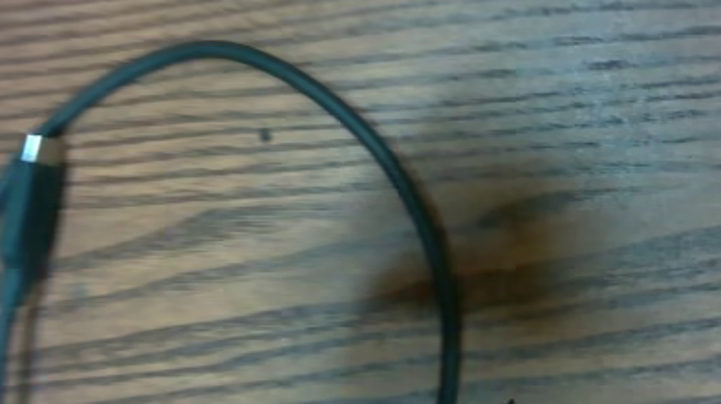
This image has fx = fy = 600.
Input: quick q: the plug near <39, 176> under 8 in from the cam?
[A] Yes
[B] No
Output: [A] Yes
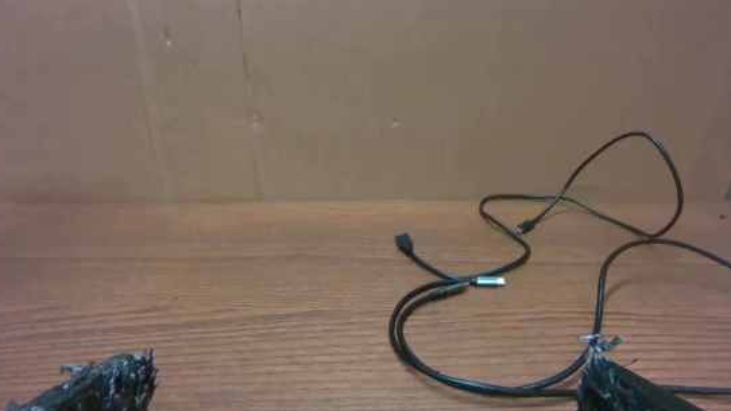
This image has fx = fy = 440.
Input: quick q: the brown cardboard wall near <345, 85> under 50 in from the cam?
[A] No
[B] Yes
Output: [B] Yes
